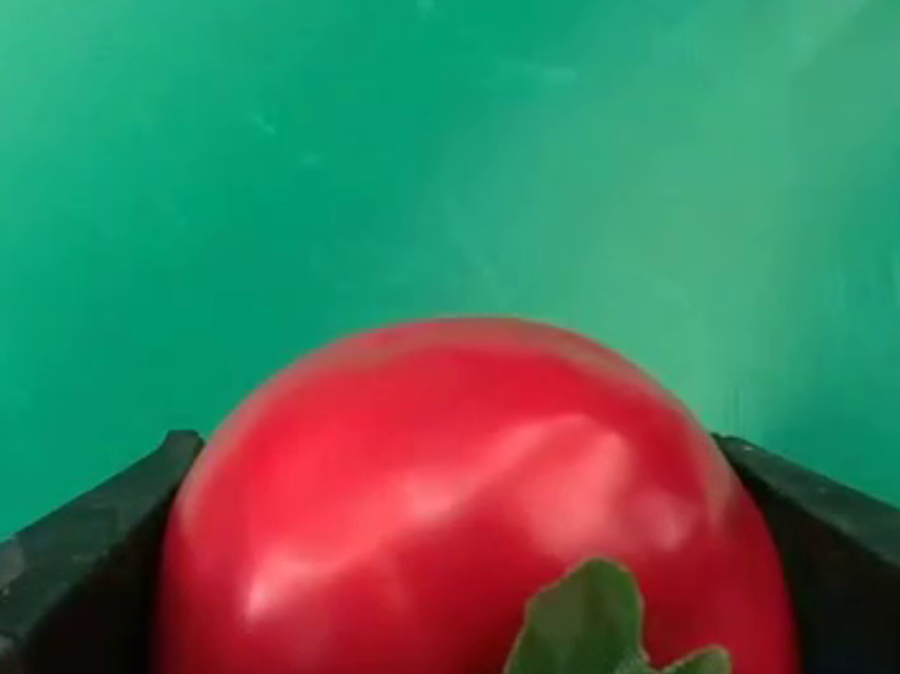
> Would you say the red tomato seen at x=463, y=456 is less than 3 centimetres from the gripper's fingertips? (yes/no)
No.
